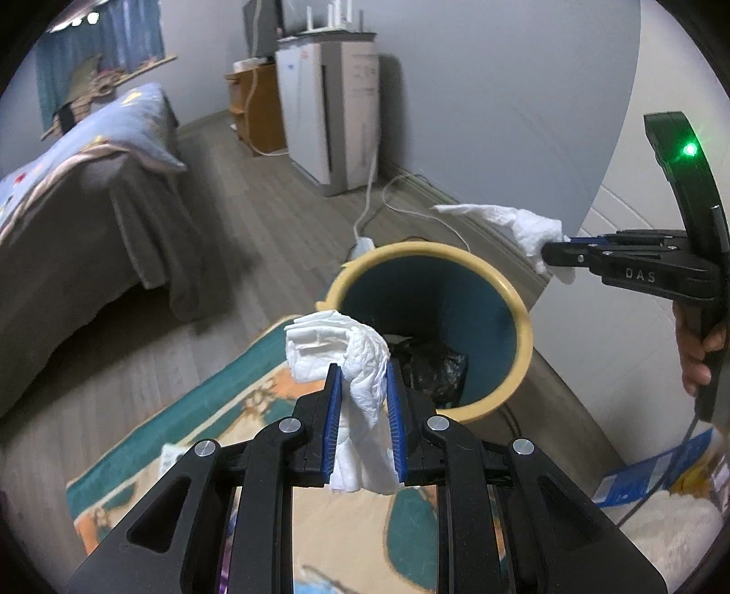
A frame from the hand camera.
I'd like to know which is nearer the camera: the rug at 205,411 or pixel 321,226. the rug at 205,411
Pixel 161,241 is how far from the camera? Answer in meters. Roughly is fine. 0.50 m
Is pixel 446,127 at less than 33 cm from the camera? nope
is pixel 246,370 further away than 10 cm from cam yep
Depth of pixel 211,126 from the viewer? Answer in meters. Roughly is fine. 1.96 m
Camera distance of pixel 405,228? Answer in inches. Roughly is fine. 34 in
